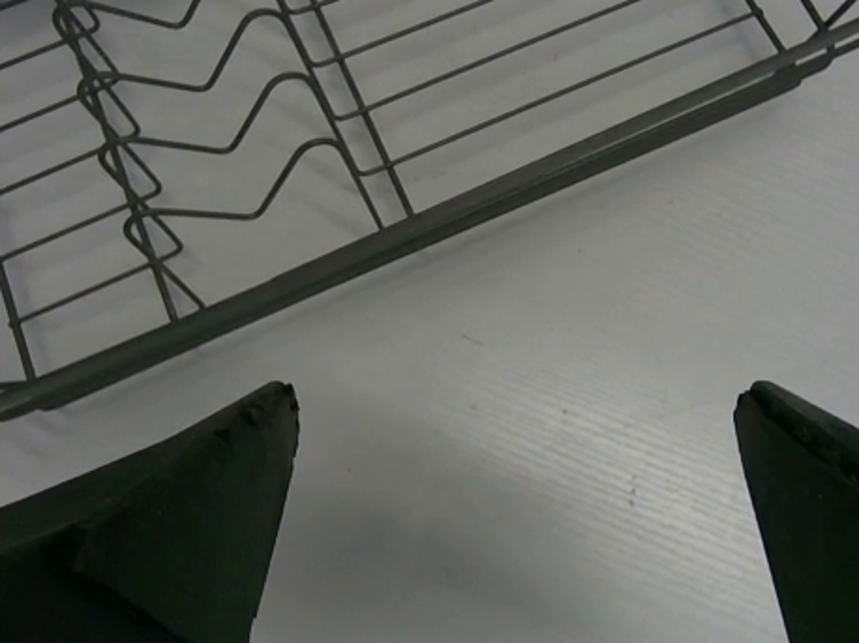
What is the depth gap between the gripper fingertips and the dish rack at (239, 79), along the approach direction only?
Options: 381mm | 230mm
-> 230mm
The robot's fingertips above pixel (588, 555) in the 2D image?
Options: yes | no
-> yes
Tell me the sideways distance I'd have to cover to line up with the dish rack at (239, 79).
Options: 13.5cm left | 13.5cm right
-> 13.5cm left
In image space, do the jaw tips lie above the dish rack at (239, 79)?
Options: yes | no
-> no
